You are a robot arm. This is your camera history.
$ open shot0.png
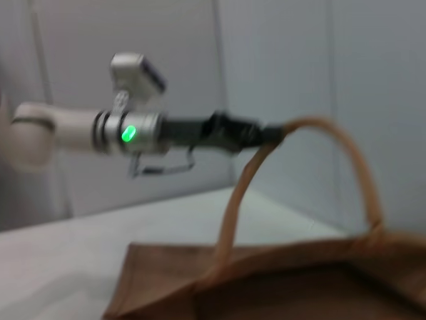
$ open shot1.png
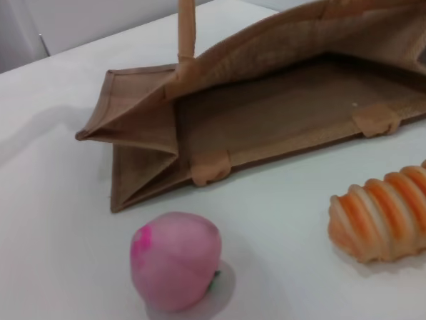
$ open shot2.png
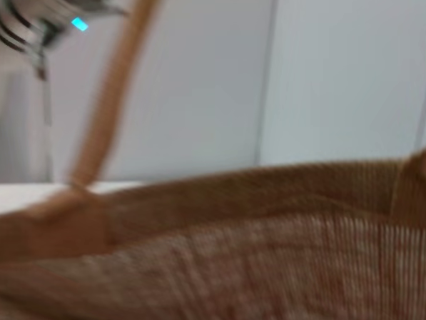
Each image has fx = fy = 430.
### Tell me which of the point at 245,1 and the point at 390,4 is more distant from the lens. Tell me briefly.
The point at 245,1 is the farther one.

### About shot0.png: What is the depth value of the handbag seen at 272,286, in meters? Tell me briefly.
The camera is 0.50 metres from the handbag seen at 272,286.

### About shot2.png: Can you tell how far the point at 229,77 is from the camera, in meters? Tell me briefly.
Around 0.78 metres.

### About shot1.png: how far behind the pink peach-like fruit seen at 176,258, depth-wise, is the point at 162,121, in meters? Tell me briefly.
Roughly 0.15 metres farther from the camera.

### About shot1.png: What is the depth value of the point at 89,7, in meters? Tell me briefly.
0.83 metres from the camera.

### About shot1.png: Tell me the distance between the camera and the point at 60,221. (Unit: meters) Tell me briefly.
Its depth is about 0.36 metres.

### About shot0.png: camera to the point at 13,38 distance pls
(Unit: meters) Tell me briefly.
0.82 metres, roughly.

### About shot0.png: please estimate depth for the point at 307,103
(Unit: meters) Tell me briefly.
Around 0.72 metres.

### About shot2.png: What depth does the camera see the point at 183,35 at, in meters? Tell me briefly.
It's about 0.73 metres away.

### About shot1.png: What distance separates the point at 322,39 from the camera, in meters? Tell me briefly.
Depth: 0.42 metres.

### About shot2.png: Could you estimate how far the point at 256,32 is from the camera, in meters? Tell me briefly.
0.77 metres.

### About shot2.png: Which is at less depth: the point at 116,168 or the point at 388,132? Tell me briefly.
The closer one is the point at 388,132.

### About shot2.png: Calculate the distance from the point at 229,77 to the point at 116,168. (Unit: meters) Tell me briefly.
Around 0.26 metres, point to point.

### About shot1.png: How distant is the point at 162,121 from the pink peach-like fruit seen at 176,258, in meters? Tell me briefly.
They're about 0.18 metres apart.

